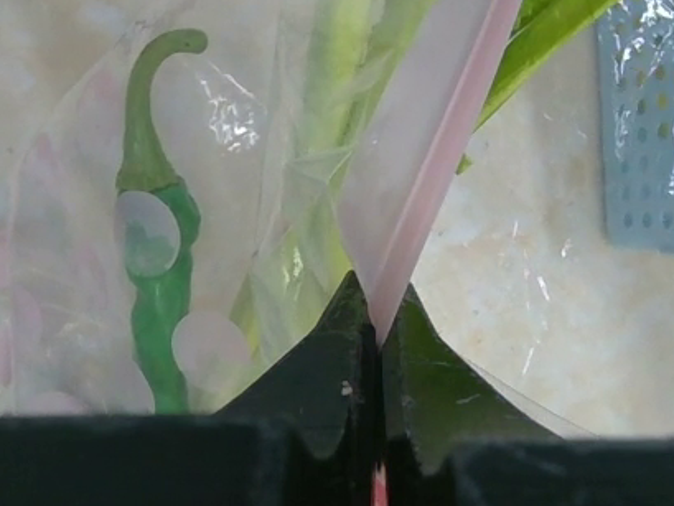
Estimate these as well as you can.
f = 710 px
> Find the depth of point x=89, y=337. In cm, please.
Depth: 32.7 centimetres.
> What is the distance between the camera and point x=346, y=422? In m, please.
It's 0.077 metres away.
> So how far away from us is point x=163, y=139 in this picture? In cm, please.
It's roughly 33.7 centimetres from the lens.
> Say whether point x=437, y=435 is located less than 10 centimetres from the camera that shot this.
Yes
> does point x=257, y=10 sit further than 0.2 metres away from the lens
Yes
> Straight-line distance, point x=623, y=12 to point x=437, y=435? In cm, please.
36.7 centimetres or so.
